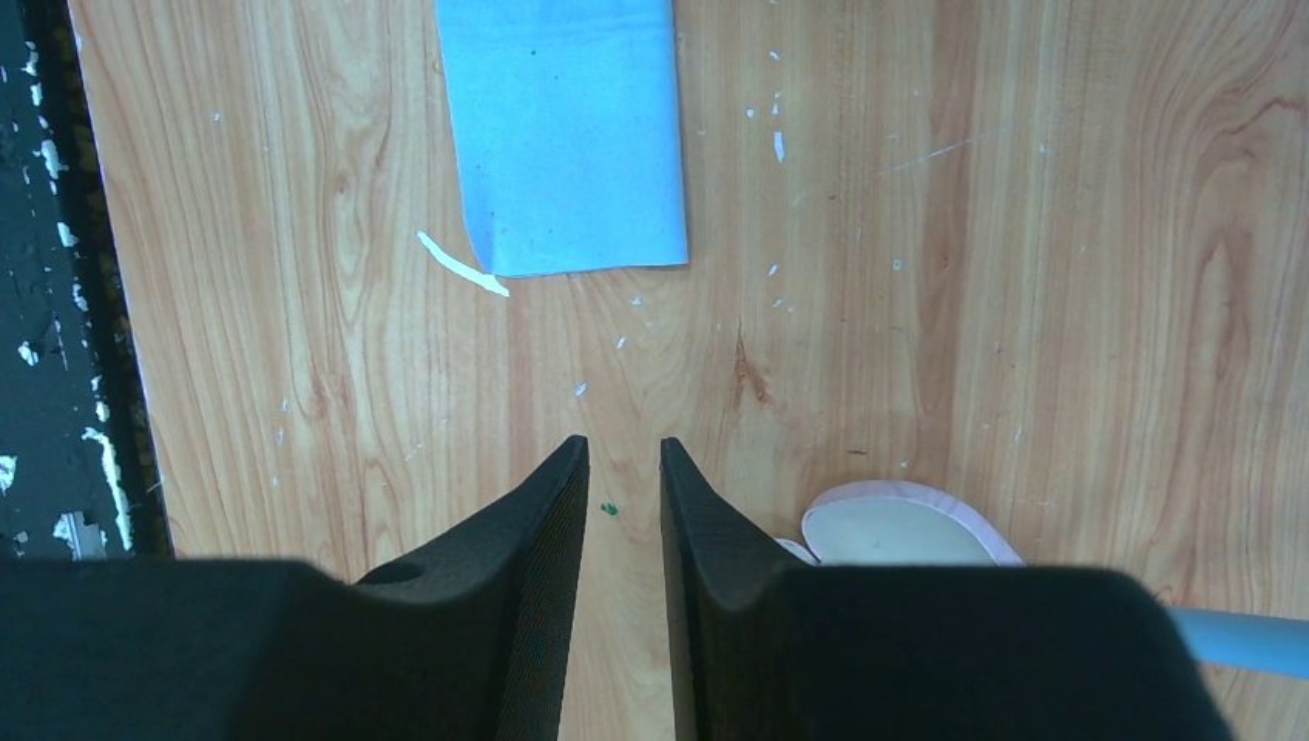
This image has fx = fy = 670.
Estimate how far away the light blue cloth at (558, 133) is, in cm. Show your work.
Physical size ~ 6.9 cm
Edge pixels: (454, 140), (679, 126)
Apparent size = sqrt((679 - 454)**2 + (140 - 126)**2) = 225 px
Depth = focal length * physical size / apparent size = 670 * 6.9 / 225 = 20.5 cm
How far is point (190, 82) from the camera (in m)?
0.199
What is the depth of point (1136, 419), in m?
0.227
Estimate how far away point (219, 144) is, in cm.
20.3
